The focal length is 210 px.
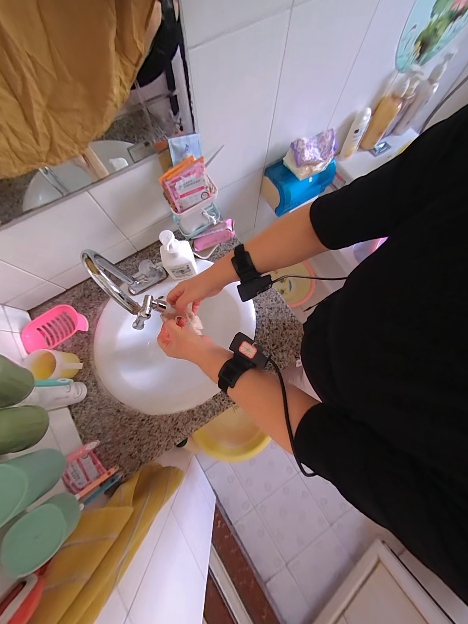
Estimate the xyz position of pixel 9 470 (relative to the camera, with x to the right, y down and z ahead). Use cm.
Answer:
(-26.1, 18.4, 24.9)

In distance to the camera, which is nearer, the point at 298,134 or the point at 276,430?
the point at 276,430

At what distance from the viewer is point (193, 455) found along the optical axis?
47.69 inches

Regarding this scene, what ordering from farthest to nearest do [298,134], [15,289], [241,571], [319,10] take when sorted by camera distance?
[241,571] > [298,134] > [15,289] > [319,10]

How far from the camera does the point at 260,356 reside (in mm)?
361

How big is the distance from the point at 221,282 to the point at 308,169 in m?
0.522

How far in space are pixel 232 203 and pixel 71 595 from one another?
1.069m

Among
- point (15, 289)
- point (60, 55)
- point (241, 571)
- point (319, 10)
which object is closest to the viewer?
point (60, 55)

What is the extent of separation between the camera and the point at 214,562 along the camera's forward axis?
3.564 feet

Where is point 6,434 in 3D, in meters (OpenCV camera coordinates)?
(-0.308, 0.165, 0.289)

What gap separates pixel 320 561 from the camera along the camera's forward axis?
1.112 metres

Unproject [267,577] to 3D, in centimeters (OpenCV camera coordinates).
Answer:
(17.7, 138.9, 112.0)

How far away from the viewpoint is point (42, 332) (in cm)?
62.0

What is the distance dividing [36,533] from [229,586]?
1.363 meters

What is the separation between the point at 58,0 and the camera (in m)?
0.243

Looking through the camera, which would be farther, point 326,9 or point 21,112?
point 326,9

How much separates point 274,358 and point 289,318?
135 mm

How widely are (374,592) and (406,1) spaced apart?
213.3 centimetres

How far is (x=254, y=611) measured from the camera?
1057 millimetres

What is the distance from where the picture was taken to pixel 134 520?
0.504 m

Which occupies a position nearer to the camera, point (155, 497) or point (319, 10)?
point (319, 10)

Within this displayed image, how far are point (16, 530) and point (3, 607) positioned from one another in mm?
79

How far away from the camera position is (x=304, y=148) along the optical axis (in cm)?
64.5
